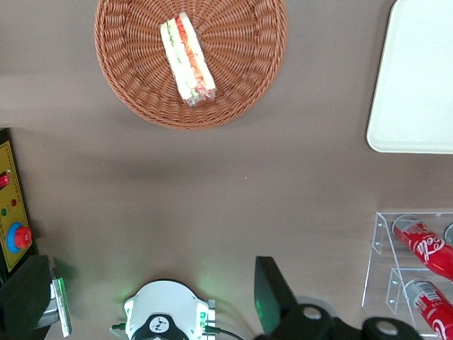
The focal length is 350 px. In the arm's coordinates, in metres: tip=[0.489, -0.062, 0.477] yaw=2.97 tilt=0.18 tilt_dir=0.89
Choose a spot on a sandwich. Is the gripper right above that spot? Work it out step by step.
Sandwich: pixel (187, 60)
Going straight down, the gripper lands at: (195, 94)
Error right in the picture ≈ -0.007 m
Error up in the picture ≈ 0.065 m
Picture right, in the arm's axes = (cos(yaw), sin(yaw)) = (cos(2.97), sin(2.97)) = (-0.985, 0.171)
Picture up, in the arm's axes = (-sin(yaw), cos(yaw)) = (-0.171, -0.985)
Move = error right × picture right + error up × picture up = -0.007 × (-0.985, 0.171) + 0.065 × (-0.171, -0.985) = (-0.004, -0.065) m
Goal = tip + move = (0.489, -0.062) + (-0.004, -0.065) = (0.485, -0.127) m
Length of the move = √((-0.004)² + (-0.065)²) = 0.065 m
Lined up (within 0.02 m)? 0.065 ≥ 0.02, so no
